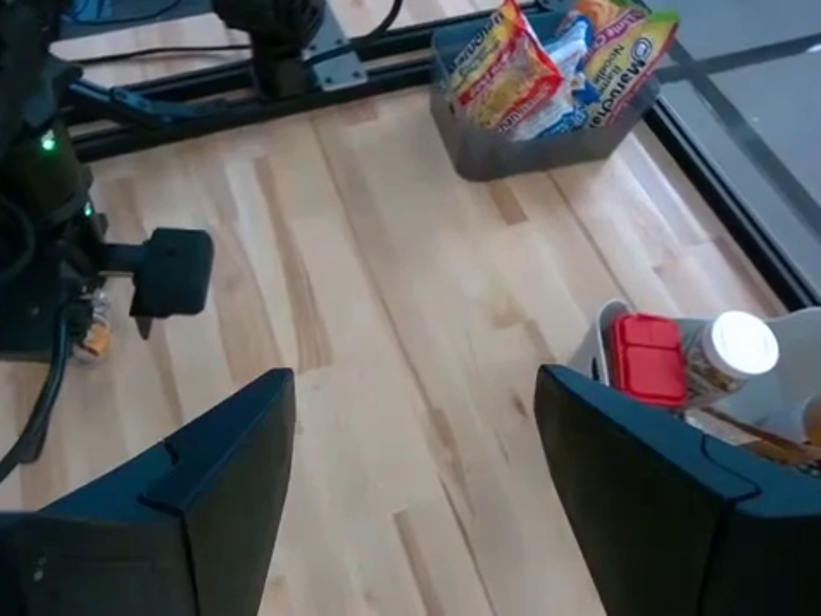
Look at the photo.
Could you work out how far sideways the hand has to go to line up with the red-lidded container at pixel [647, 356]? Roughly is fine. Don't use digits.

Right: eighteen centimetres

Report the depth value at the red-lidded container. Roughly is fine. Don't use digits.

Thirty-nine centimetres

